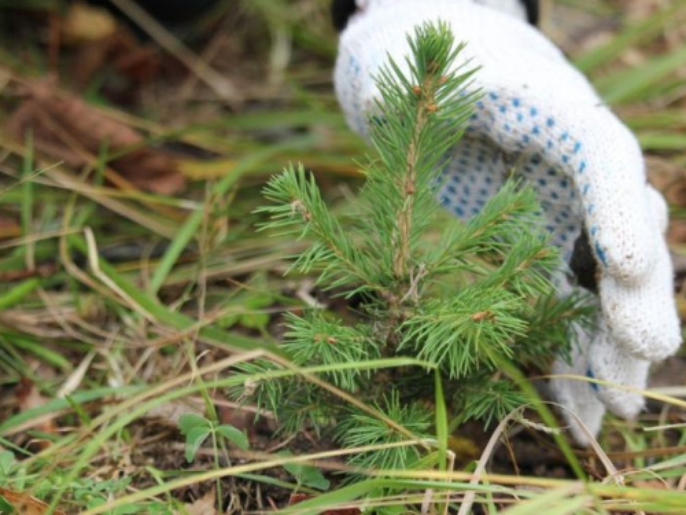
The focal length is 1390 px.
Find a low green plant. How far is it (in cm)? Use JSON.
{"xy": [413, 276], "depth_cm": 54.6}
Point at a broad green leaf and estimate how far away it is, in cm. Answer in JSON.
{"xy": [306, 474], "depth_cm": 56.2}
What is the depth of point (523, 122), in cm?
58.6
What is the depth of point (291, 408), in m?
0.556
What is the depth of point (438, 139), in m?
0.525
